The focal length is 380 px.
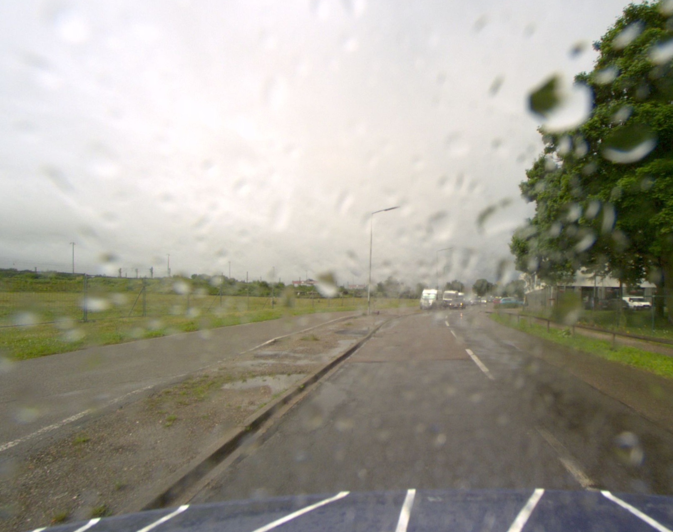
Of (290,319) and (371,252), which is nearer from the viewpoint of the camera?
(290,319)

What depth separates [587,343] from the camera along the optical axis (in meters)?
10.6

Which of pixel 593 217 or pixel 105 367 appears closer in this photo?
pixel 105 367

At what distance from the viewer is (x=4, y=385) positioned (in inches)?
278

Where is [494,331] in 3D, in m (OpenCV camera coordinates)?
(7.02, 2.89, 15.57)

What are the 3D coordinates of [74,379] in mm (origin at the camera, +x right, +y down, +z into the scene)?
(-4445, 2024, 7549)

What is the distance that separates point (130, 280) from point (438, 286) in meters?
43.1

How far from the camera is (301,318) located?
23.4 metres

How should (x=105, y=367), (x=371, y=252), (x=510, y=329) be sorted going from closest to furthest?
(x=105, y=367) → (x=510, y=329) → (x=371, y=252)

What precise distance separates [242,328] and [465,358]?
10.5 m

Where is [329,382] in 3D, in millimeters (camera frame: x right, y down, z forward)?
(-92, 2327, 7523)

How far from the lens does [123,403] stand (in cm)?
602

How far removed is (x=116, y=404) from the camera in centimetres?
602

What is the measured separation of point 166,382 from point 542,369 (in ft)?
24.4

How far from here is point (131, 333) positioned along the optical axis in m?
14.5

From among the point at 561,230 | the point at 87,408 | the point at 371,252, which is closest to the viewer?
the point at 87,408

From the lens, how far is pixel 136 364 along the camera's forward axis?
29.4ft

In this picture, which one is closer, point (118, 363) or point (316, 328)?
point (118, 363)

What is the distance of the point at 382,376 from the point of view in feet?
25.6

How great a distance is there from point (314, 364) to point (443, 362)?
10.3ft

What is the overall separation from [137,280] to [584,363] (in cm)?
1977

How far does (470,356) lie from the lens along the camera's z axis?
9.30 meters

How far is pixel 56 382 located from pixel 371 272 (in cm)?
2419
